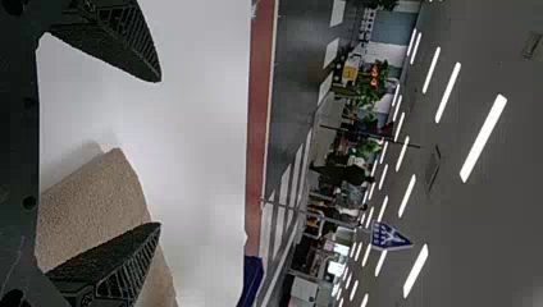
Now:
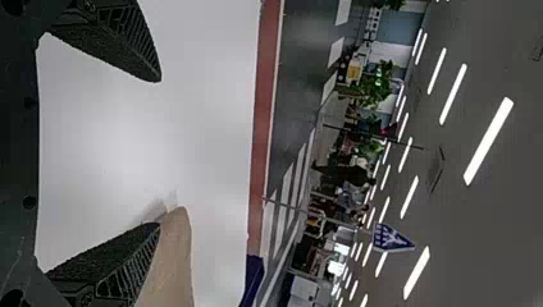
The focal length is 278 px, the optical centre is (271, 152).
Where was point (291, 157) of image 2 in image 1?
[288, 158]
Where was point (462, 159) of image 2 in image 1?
[458, 157]
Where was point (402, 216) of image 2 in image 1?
[401, 215]
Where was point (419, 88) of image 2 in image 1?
[415, 88]
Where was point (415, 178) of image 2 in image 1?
[412, 177]
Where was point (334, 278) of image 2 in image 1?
[334, 278]
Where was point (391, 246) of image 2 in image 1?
[389, 244]
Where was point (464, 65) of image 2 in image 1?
[458, 64]
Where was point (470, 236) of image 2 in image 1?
[468, 232]
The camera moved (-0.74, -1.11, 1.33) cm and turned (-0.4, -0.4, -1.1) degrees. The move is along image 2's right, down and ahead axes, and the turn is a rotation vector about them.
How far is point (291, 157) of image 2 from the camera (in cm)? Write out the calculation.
Same point in image 1: (288, 158)
Lens distortion: small
Without the rotation = (288, 158) rotated by (0.4, 0.4, 1.1) degrees = (290, 156)
Disparity in x = 290 - 291 = -1 px, too small to triangulate
Depth by eye ≈ 483.4 cm
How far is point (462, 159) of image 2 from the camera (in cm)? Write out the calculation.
Same point in image 1: (458, 157)
Lens distortion: small
Without the rotation = (458, 157) rotated by (0.4, 0.4, 1.1) degrees = (461, 159)
Disparity in x = 461 - 462 = -1 px, too small to triangulate
Depth by eye ≈ 435.0 cm
